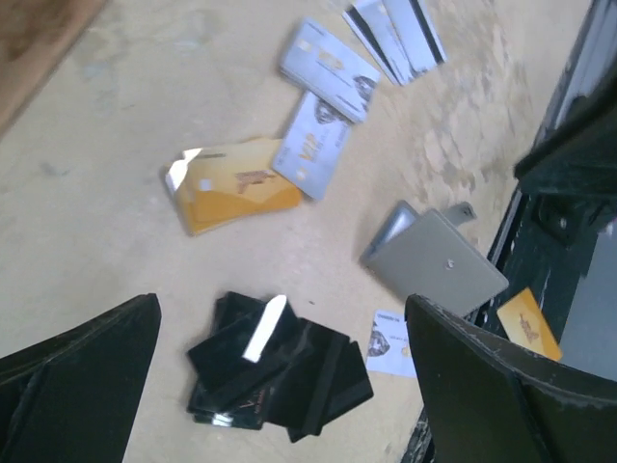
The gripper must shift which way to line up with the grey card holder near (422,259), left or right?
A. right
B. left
A
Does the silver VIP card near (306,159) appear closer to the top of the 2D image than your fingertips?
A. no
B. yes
B
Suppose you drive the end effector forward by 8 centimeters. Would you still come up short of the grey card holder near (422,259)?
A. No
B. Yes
B
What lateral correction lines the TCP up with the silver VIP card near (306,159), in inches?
0.5 inches to the right
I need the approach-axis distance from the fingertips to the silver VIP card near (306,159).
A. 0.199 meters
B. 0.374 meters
A
